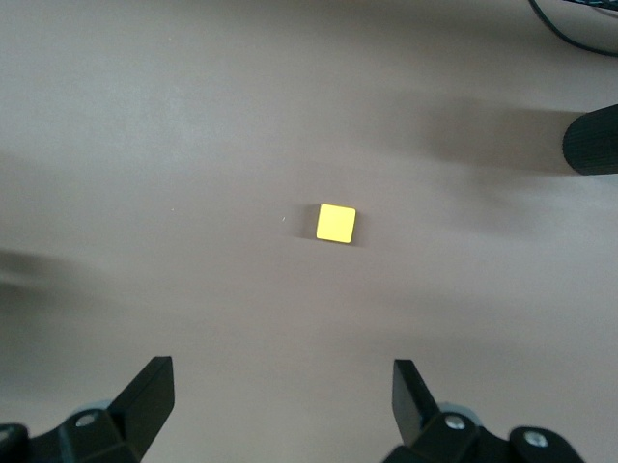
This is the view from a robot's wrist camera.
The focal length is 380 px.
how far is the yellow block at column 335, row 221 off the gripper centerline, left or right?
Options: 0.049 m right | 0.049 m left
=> 0.049 m right
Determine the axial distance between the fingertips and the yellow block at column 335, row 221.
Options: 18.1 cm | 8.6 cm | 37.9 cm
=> 37.9 cm
